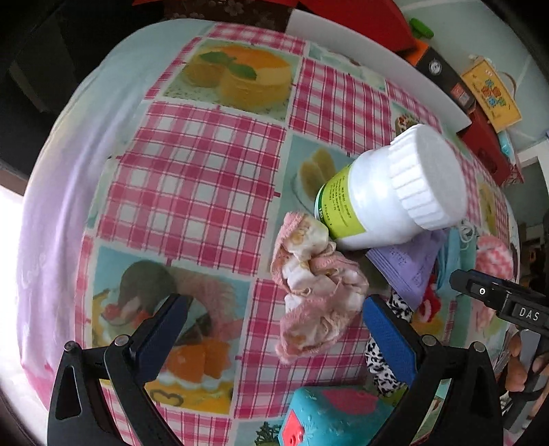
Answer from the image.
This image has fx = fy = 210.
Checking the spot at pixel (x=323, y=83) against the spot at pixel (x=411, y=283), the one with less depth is the spot at pixel (x=411, y=283).
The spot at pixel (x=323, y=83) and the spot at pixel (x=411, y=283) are 8 in apart.
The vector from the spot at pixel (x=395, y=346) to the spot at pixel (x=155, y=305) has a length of 6 in.
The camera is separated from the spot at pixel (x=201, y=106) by 6 in.
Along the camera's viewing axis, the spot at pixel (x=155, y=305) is 5 in out.
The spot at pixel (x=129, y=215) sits 5 in from the camera.
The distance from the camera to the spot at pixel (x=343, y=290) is 5 in.
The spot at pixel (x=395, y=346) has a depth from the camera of 3 in.
